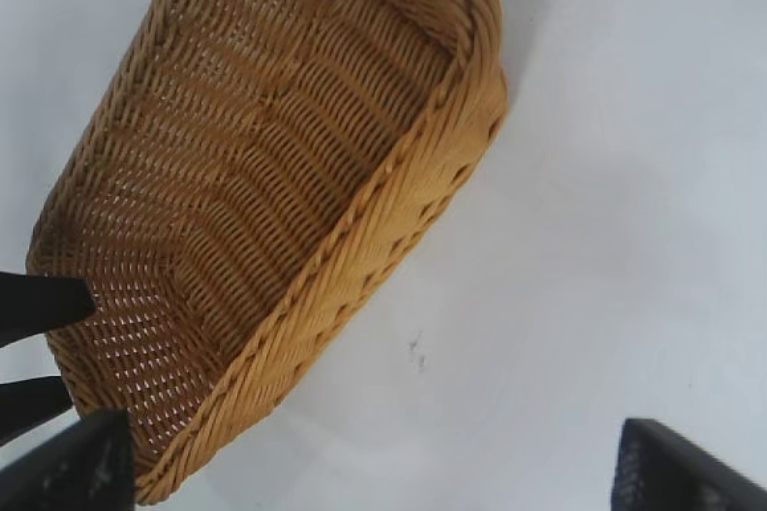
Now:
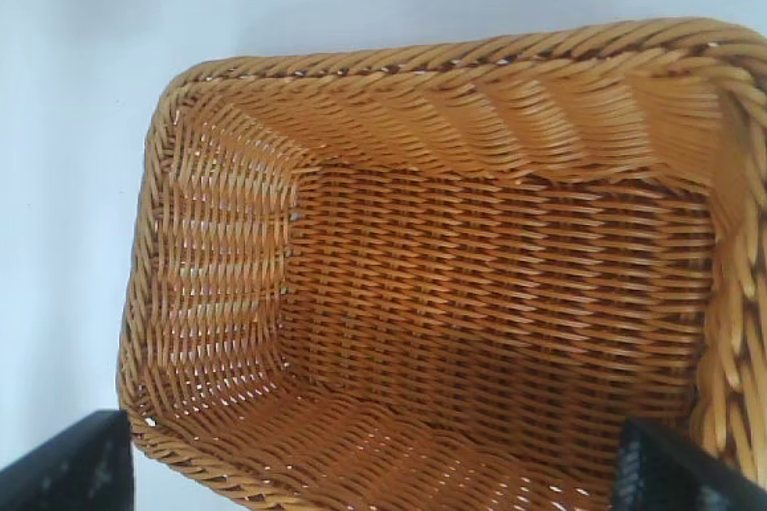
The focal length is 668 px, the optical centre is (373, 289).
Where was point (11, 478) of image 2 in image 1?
on the gripper
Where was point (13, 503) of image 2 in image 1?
on the gripper
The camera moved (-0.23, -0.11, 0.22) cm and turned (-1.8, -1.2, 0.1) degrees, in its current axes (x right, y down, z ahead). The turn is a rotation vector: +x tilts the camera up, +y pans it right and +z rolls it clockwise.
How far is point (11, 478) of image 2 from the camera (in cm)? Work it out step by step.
Same point in image 1: it moves with the camera, so can't triangulate
Depth ≈ 9.1 cm
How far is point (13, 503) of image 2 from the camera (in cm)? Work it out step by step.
Same point in image 1: it moves with the camera, so can't triangulate
Depth ≈ 8.4 cm
